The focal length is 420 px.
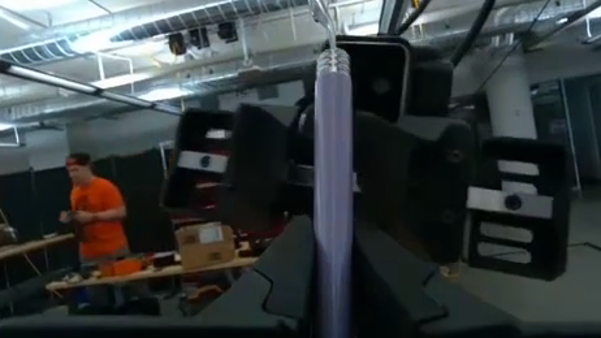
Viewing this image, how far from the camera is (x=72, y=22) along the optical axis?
420.5 cm

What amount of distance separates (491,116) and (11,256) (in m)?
5.232

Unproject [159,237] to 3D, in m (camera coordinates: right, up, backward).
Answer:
(-1.415, -0.685, -4.209)

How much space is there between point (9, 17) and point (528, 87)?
5.774 metres

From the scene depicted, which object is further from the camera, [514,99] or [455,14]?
[514,99]

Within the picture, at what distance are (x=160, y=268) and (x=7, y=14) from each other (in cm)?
304.3

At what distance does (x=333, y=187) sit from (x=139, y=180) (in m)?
4.887

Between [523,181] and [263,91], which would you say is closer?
[523,181]

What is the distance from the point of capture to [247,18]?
191.38 inches

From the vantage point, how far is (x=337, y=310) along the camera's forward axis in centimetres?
8.6

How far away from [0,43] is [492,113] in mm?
5554

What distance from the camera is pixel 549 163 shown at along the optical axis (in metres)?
0.192

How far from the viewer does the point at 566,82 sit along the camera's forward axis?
206.35 inches

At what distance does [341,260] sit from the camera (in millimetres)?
89

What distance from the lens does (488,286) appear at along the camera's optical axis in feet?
12.153

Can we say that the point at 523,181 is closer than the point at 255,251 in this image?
Yes

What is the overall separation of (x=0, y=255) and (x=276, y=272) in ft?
12.928

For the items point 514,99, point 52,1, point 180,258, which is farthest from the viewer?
point 514,99

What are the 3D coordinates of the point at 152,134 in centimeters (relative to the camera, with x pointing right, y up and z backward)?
(-184.3, 43.0, -523.7)

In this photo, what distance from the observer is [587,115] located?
5.212 m

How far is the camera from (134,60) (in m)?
4.999

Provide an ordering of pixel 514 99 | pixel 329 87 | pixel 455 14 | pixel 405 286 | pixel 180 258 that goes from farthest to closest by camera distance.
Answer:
pixel 514 99, pixel 455 14, pixel 180 258, pixel 329 87, pixel 405 286

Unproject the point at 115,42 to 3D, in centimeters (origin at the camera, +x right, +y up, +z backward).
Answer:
(-192.2, 131.5, -432.7)
